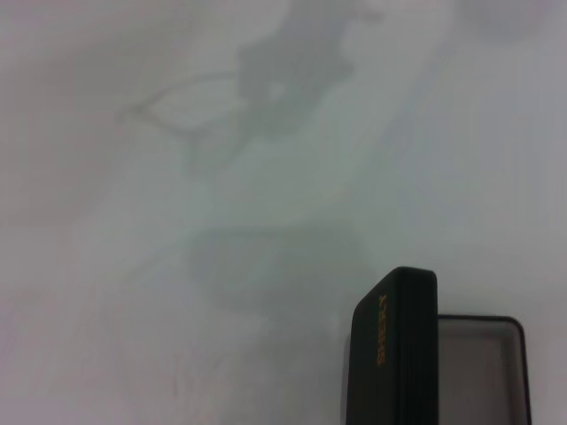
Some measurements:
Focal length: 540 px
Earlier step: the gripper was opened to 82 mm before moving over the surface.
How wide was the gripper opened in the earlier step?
82 mm

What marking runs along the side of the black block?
Small gold or orange lettering

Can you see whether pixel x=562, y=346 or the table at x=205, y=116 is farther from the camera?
table at x=205, y=116

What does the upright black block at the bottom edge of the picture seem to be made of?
It seems to be made of hard plastic.

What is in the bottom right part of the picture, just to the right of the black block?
It is a grey, tray-like panel with rounded corners and a dark rim.

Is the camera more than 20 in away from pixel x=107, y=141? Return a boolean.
false

